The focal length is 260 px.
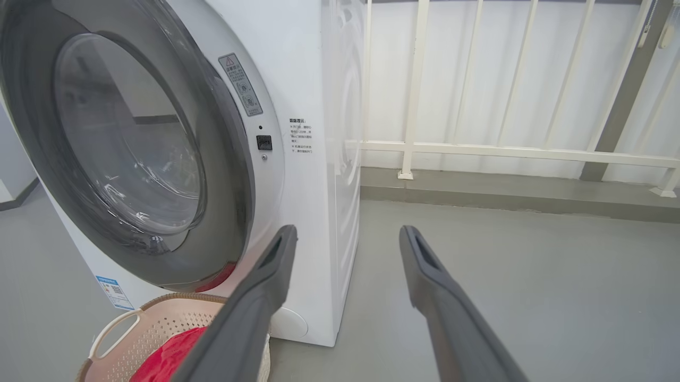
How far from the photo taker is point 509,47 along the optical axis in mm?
1050

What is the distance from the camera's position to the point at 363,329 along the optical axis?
2.086 ft

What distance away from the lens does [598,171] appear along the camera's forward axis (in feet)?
4.046

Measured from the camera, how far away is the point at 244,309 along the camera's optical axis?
72 mm

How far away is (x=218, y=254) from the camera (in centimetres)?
42.2

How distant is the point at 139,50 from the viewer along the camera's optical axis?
314 millimetres

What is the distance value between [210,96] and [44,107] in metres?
0.337

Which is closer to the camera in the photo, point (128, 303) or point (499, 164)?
point (128, 303)

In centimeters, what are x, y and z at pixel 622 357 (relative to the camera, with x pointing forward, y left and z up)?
(54.0, -64.4, -33.0)

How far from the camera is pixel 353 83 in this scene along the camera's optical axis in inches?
20.25

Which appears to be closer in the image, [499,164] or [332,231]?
[332,231]

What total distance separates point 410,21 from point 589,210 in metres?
1.107

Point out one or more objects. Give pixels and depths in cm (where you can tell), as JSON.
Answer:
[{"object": "door", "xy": [228, 159]}, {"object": "basket", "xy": [114, 329]}, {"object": "clothes", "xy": [170, 355], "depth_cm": 41.9}]

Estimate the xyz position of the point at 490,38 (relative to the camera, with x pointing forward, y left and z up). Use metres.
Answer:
(1.051, -0.634, 0.717)

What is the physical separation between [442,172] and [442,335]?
1416 millimetres

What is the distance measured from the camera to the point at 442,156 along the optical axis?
4.407 ft

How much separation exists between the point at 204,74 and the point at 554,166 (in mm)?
1580

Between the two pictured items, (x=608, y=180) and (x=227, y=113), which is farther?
(x=608, y=180)
